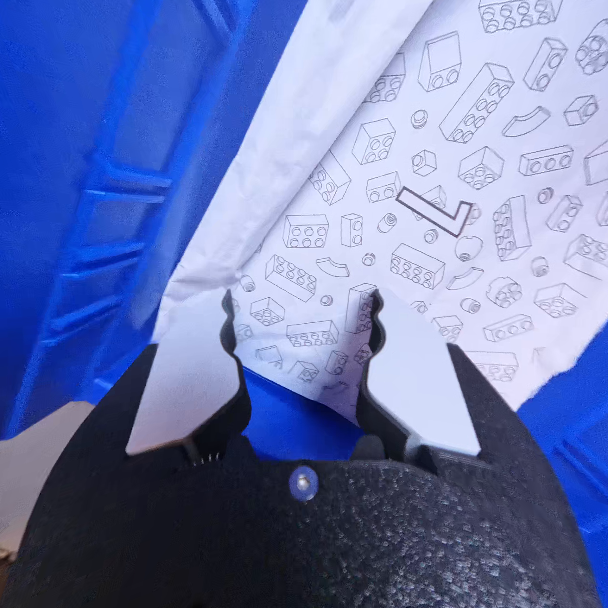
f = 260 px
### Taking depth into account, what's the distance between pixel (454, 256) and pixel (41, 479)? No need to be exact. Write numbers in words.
thirty-five centimetres

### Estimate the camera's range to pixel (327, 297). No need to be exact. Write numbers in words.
fifteen centimetres

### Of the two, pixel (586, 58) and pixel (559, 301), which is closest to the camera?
pixel (586, 58)

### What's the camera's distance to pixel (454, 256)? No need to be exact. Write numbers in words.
thirteen centimetres

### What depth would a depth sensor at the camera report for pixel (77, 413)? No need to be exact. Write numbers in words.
eighteen centimetres

